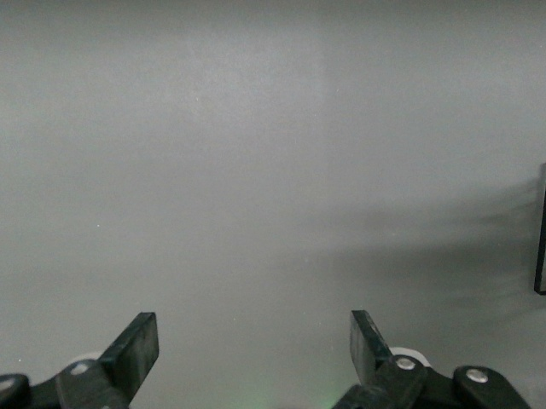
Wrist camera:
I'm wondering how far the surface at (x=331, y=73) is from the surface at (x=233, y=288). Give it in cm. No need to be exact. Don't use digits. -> Forty-one centimetres
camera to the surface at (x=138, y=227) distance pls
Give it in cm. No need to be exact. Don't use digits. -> Sixty-one centimetres
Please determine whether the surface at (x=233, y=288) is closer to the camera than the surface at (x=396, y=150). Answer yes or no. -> No
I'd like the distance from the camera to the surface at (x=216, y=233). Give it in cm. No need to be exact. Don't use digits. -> Sixty centimetres
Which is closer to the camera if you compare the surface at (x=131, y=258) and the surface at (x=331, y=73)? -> The surface at (x=331, y=73)
